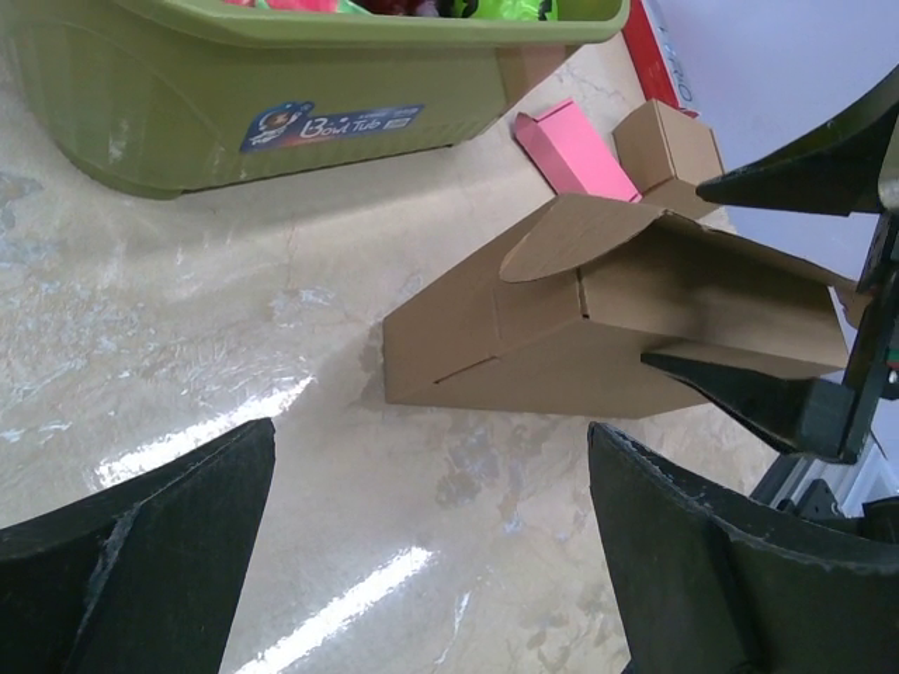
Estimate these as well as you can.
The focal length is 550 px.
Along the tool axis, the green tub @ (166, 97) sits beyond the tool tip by 15 cm.
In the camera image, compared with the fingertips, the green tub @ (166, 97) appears higher.
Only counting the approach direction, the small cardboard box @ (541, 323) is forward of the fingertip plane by 9 cm.
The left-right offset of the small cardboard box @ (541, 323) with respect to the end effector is 5 cm right.
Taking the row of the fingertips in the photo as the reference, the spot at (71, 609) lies below it.
